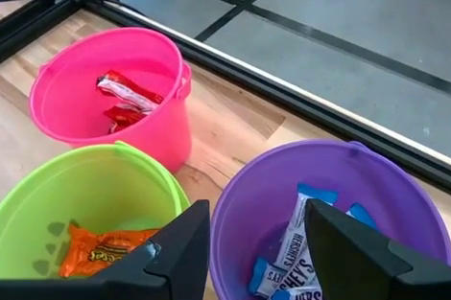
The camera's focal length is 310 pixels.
Forward gap along the approach axis between gripper tips and the purple cup? Reply in plain English.

Projected onto the approach axis, the distance from the fingertips to the purple cup comes to 5.1 inches.

In the left-right direction, how far is the orange candy at (96, 250) from the fingers? Reply in plain English.

In the left-right direction, the orange candy at (96, 250) is displaced from the claw by 5.5 inches left.

To aim straight at the orange candy at (96, 250), how far up or down in the gripper frame should the gripper travel? Reply in plain English.

In the gripper's frame, the orange candy at (96, 250) sits relative to its pointing line, up or down, at 4.7 inches down.

Work out how far the orange candy at (96, 250) is from the camera's viewpoint. Reply in plain English.

The range from the camera to the orange candy at (96, 250) is 11.2 inches.

